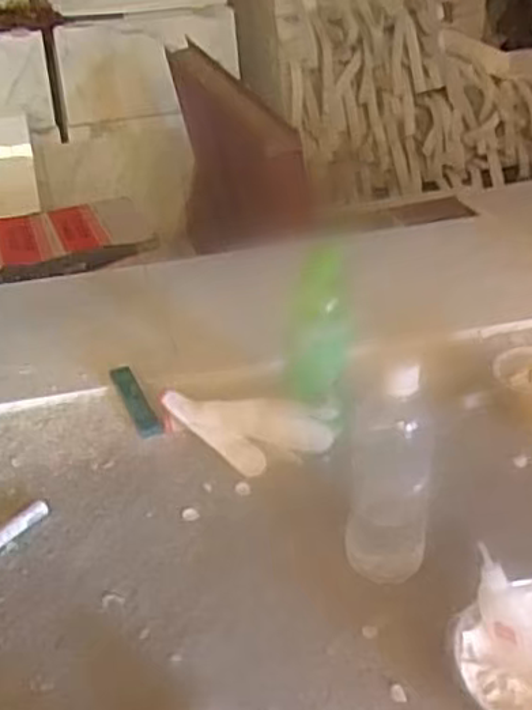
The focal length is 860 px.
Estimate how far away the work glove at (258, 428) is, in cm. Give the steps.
Edge pixels: (173, 419), (335, 432)
Real span ≈ 16.2 cm
Apparent span = sqrt((335 - 173)^2 + (432 - 419)^2) = 163 px
Depth = focal length * real span / apparent span = 860 * 16.2 / 163 = 85.5 cm
